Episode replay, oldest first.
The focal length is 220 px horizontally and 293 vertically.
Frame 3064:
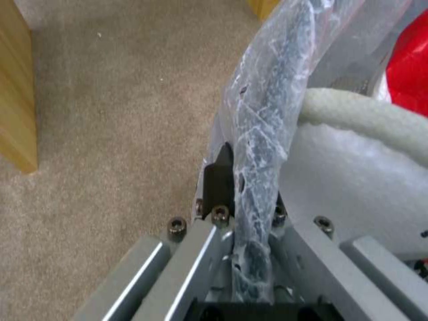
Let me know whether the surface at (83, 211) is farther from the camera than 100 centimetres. no
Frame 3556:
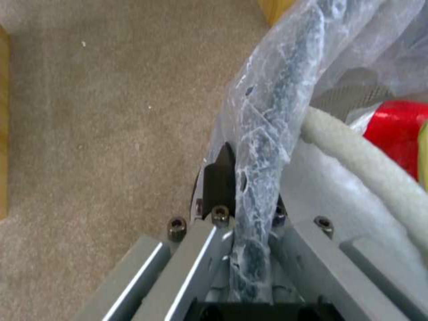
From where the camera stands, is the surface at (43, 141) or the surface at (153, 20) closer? surface at (43, 141)
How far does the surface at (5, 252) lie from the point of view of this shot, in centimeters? 36.7
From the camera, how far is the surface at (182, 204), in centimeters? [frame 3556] 39.7
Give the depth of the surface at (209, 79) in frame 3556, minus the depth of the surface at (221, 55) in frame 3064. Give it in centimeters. -9.2
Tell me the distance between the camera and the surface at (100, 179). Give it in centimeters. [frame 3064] 42.6
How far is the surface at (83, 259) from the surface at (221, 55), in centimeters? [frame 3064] 47.0
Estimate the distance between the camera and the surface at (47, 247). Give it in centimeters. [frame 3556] 37.0
